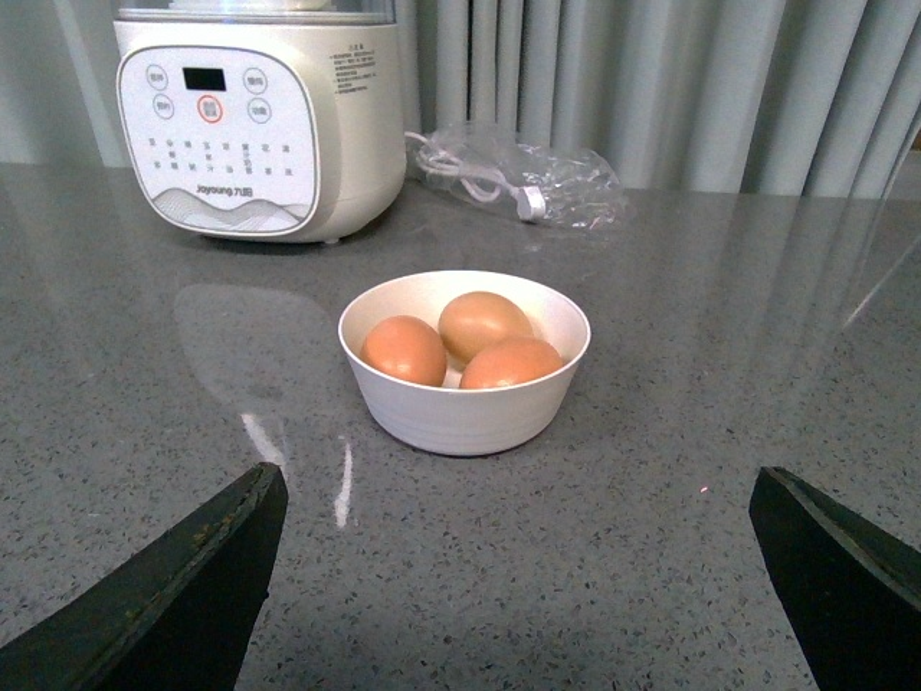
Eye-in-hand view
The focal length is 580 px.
### Looking down the gripper's axis, how far ahead of the tips is the white bowl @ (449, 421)?
11.6 centimeters

### So how far away from us is the egg @ (405, 349) in this picture?
26.7 centimeters

### Which side of the fingers is the white bowl on, and how far over?
left 1.3 centimeters

### How far laterally do the gripper fingers have to travel to be aligned with the egg @ (405, 349)?
left 3.5 centimeters

